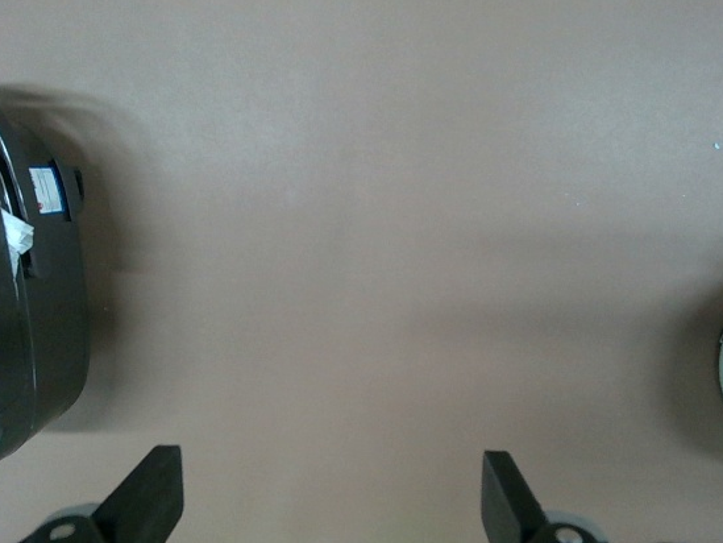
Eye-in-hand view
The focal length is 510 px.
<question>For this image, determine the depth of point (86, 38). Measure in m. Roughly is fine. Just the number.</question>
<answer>0.56</answer>
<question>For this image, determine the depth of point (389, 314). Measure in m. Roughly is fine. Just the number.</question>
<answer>0.61</answer>
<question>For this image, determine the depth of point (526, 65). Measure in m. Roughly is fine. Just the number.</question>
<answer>0.55</answer>
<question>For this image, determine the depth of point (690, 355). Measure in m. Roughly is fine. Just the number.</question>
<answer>0.61</answer>
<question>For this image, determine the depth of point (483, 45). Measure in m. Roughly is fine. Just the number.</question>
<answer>0.55</answer>
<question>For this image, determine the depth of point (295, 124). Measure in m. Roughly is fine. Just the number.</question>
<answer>0.57</answer>
